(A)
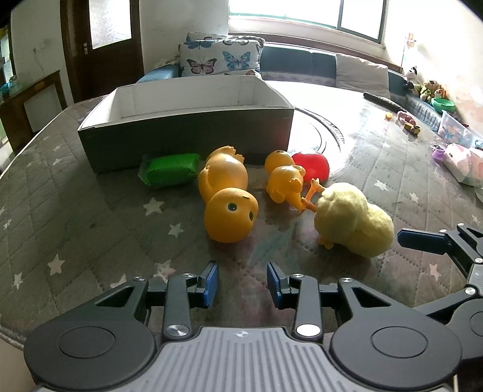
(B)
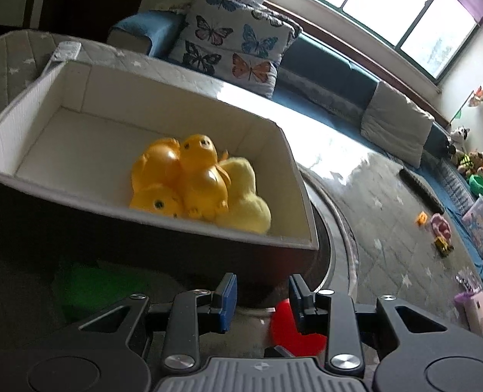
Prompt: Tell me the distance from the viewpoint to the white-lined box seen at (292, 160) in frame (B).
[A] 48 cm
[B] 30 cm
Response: [B] 30 cm

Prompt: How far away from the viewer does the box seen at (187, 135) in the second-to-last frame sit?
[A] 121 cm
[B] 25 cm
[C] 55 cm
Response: [B] 25 cm

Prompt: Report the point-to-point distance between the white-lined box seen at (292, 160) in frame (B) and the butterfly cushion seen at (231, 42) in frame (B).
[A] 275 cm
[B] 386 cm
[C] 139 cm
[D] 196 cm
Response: [C] 139 cm

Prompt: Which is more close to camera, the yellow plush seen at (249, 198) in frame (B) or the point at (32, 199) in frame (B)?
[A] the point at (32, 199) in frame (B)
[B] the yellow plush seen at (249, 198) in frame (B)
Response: [A] the point at (32, 199) in frame (B)

